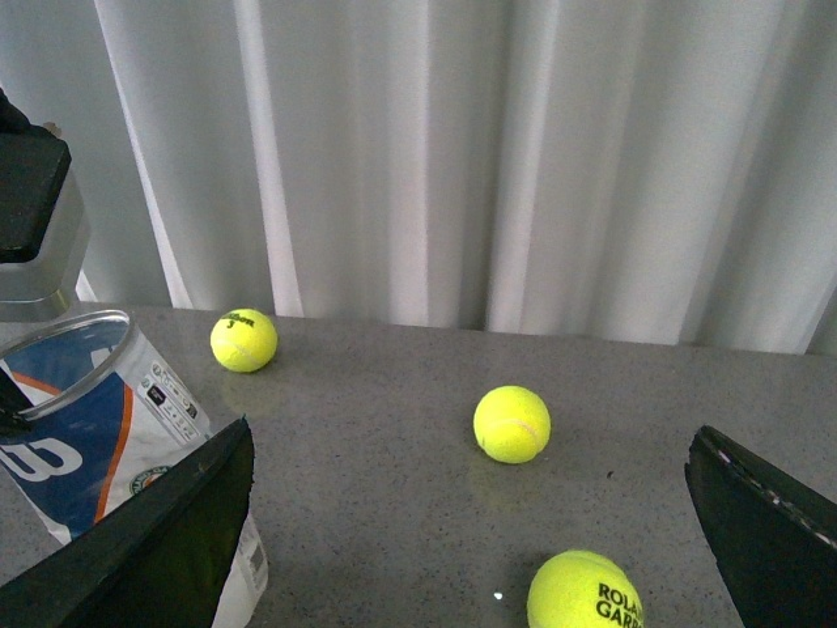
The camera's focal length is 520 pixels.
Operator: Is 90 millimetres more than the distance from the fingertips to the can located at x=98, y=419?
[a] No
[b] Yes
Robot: a
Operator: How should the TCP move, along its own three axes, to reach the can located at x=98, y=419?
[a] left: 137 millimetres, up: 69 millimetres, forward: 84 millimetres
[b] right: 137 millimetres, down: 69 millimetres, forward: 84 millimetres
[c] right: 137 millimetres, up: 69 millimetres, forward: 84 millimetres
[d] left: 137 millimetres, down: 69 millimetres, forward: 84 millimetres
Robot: d
